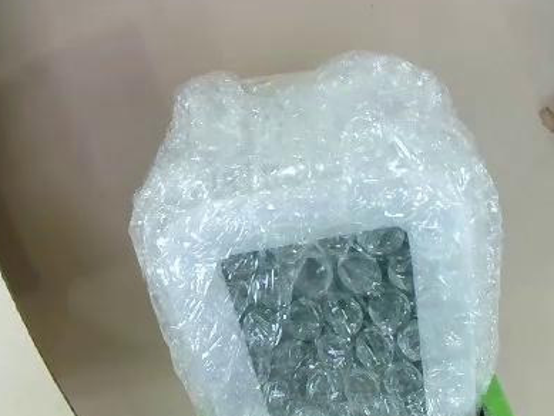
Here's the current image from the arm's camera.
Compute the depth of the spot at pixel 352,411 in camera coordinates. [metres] 0.111
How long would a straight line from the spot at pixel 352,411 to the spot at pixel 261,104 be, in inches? 2.8
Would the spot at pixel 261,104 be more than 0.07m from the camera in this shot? yep
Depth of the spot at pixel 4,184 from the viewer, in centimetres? 32.0
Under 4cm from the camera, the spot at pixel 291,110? nope
